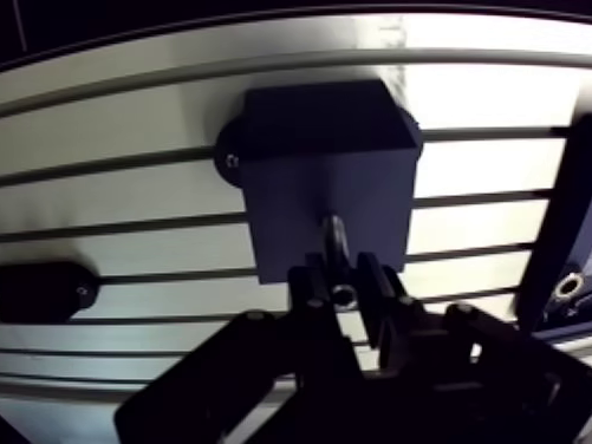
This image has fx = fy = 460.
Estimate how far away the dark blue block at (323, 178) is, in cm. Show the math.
Real span ≈ 7.6 cm
Opposite edges: (238, 188), (416, 168)
Apparent span = √((416 − 238)² + (188 − 168)²) = 179 px
Depth = focal length × real span ÷ apparent span = 460 × 7.6 ÷ 179 = 19.5 cm
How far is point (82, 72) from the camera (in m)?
0.226
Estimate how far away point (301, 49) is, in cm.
21.9
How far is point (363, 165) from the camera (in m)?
0.182
